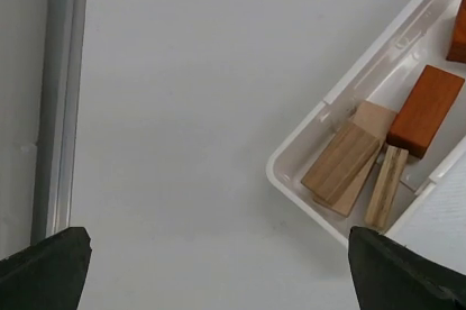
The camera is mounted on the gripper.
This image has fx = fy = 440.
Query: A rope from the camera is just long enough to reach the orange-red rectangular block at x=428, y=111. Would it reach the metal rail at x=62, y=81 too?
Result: no
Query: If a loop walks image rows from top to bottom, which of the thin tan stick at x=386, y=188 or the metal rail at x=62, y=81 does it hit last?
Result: the thin tan stick
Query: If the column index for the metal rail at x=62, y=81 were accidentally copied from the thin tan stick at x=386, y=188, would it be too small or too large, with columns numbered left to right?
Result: too large
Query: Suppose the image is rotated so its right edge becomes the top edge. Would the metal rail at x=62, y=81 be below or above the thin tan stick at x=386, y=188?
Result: below
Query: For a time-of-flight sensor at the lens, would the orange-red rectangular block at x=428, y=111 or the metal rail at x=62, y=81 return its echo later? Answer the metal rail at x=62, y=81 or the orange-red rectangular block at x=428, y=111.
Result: the metal rail
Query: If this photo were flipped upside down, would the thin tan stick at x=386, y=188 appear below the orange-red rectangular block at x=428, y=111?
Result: no
